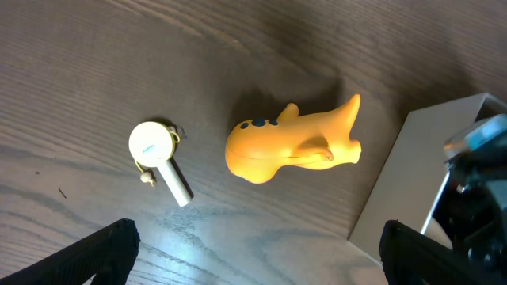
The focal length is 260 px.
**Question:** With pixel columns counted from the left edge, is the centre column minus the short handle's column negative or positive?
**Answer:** Positive

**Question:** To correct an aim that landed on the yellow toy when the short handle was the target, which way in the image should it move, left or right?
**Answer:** Left

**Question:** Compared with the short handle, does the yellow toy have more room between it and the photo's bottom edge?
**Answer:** Yes

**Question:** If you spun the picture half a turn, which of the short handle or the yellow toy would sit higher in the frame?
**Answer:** The short handle

